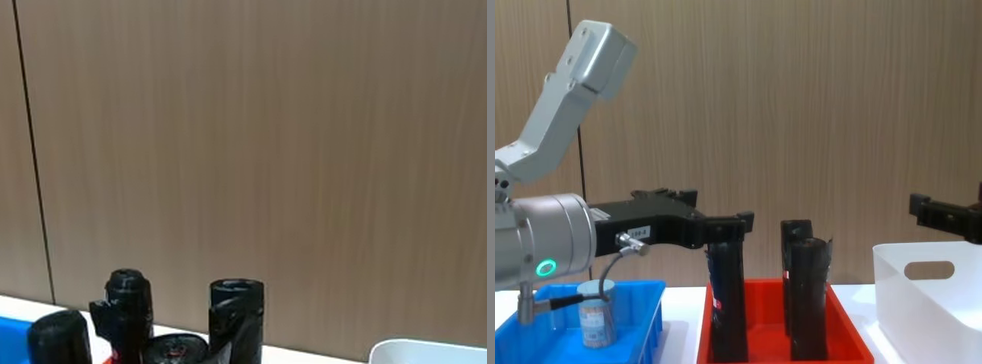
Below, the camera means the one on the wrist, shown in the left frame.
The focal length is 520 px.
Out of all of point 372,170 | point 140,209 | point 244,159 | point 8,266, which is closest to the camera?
point 372,170

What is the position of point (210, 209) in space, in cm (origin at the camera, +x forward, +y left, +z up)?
(63.3, 3.9, -3.4)

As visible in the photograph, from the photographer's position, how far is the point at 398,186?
54.7 cm

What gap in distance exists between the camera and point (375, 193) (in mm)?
558

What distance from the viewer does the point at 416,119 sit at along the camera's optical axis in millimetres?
526

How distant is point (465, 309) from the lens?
1.801ft

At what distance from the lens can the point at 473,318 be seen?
548mm

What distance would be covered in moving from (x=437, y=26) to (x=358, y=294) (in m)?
0.298

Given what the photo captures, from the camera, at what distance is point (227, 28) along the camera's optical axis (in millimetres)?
577

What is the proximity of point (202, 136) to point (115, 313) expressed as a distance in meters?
0.247

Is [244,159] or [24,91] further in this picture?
[24,91]

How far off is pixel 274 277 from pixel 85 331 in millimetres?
292

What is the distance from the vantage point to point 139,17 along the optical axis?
0.612 meters

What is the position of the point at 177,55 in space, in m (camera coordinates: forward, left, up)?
(0.606, 0.074, 0.142)

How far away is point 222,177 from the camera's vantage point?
618mm

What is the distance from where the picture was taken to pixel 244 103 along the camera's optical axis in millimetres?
589

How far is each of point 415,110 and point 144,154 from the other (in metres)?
0.322

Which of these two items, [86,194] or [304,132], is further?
[86,194]

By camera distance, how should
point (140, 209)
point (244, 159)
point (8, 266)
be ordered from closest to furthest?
point (244, 159) < point (140, 209) < point (8, 266)

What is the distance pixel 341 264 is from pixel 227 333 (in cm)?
21.7

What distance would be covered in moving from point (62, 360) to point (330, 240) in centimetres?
32.7

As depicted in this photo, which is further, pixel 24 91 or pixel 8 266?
pixel 8 266

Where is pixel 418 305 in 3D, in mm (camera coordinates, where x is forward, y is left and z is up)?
(567, -198, -139)
